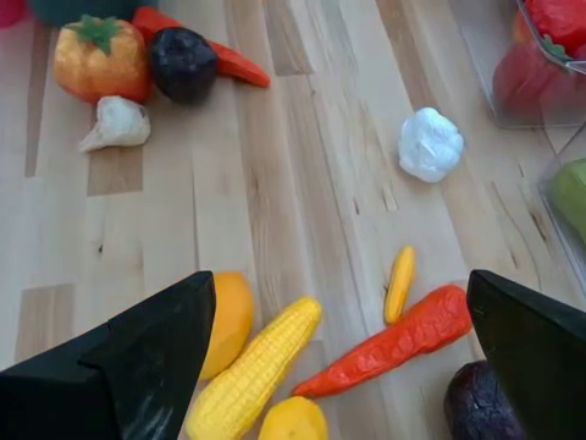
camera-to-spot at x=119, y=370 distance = 6.3 cm.
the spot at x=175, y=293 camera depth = 9.0 cm.
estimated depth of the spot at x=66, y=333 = 29.4 cm.
